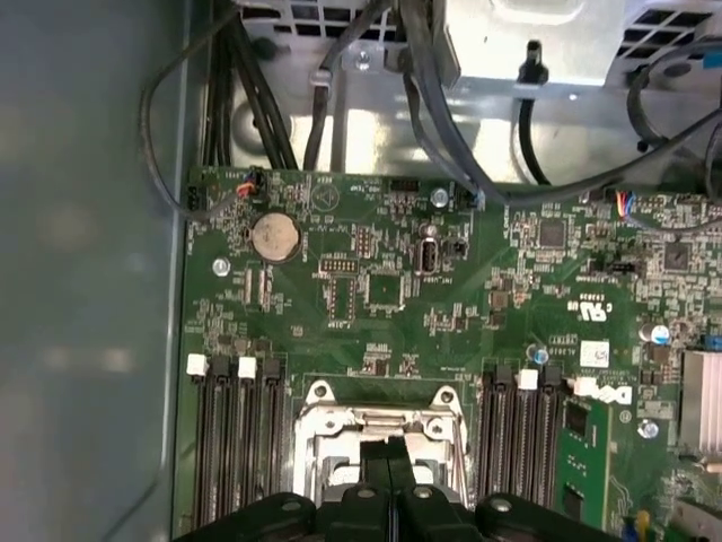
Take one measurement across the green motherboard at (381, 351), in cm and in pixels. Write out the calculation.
Real span ~ 23.7 cm
Edges: (181, 351), (712, 351)
Span in pixels = 712 - 181 = 531 px
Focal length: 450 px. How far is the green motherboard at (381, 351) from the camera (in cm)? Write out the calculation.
Depth = focal length * real span / span in pixels = 450 * 23.7 / 531 = 20.1 cm
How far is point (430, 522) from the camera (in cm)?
9.4
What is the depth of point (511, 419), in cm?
19.6
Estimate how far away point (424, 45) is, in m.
0.13
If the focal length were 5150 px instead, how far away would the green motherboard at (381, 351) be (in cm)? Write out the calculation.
Depth = focal length * real span / span in pixels = 5150 * 23.7 / 531 = 229.9 cm
